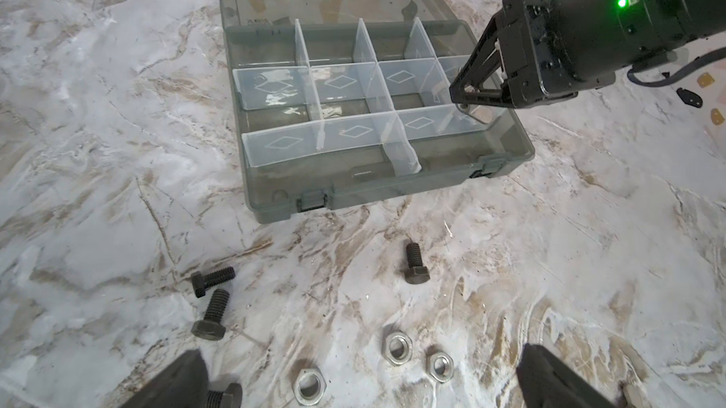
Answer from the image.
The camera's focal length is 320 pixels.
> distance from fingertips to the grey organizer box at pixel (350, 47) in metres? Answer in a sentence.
Measured from the fingertips, the grey organizer box is 0.366 metres away.
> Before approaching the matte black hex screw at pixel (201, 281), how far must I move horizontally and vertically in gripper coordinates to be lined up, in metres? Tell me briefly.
Go 0.129 metres to the left and 0.092 metres down.
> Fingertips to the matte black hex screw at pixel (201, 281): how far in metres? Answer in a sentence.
Measured from the fingertips, the matte black hex screw at pixel (201, 281) is 0.206 metres away.
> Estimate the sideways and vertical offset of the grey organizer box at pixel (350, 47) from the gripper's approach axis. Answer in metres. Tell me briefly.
It's 0.018 metres to the left and 0.050 metres up.
